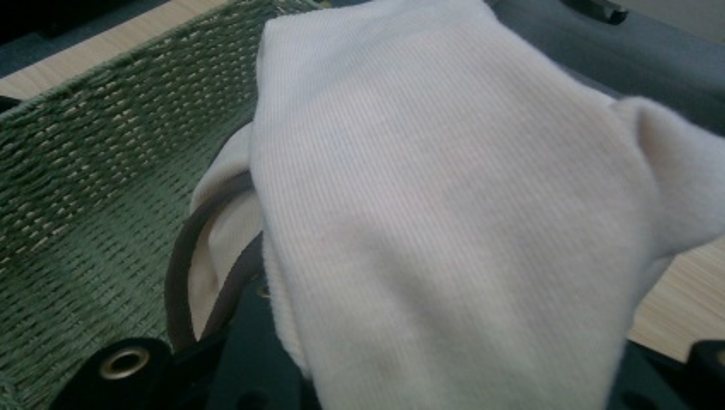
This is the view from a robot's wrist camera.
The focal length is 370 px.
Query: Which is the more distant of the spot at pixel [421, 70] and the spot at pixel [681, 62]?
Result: spot at pixel [681, 62]
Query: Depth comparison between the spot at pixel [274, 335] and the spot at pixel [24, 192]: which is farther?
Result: spot at pixel [24, 192]
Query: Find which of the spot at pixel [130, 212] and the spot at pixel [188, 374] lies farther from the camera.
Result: spot at pixel [130, 212]
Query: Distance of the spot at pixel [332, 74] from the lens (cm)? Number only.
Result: 7.7
